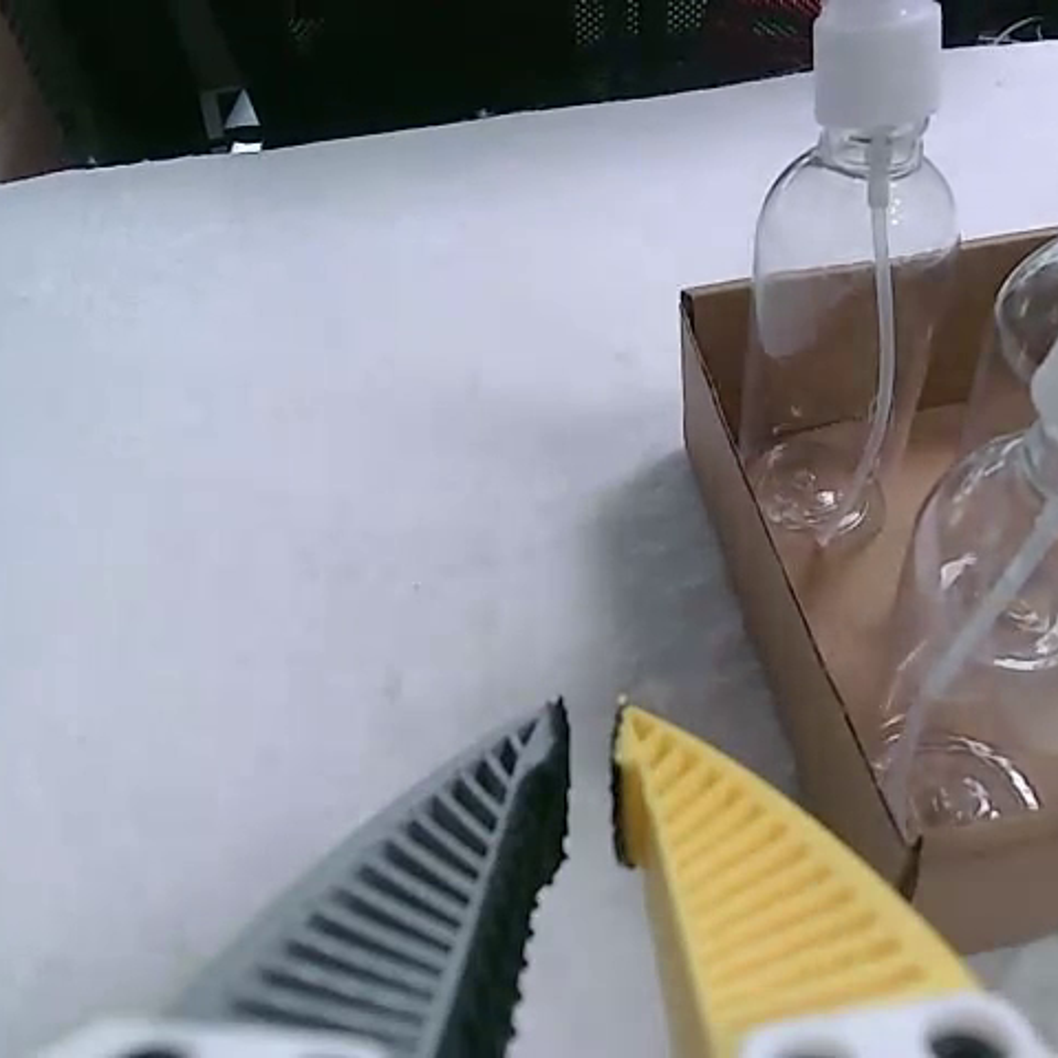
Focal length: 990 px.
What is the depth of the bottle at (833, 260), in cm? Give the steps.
True size ≈ 4.4 cm
Edges: (758, 242), (946, 289)
Apparent size = √((946 − 758)² + (289 − 242)²) = 194 px
Distance = focal length × true size ÷ apparent size = 990 × 4.4 ÷ 194 = 22.5 cm
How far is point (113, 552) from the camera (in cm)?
28.6
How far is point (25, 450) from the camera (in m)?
0.316
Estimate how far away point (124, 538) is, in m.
0.290
